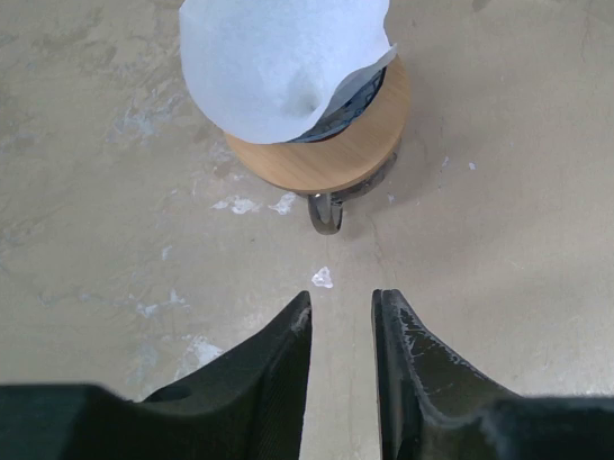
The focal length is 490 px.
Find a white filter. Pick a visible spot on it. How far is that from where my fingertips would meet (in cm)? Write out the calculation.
Where the fingertips would meet: pixel (351, 301), depth ≈ 14.8 cm
White filter: pixel (285, 43), depth ≈ 27.7 cm
Ahead = object depth - fingertip depth = 27.7 - 14.8 = 12.9 cm
Right of the fingertips ≈ -4.5 cm
Down from the fingertips ≈ -12.6 cm
Total distance = √(ahead² + right² + down²) = √(12.9² + (-4.5)² + (-12.6)²) = 18.6 cm
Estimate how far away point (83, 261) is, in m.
0.402
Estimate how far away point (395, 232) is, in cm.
39.2
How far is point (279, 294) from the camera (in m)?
0.389
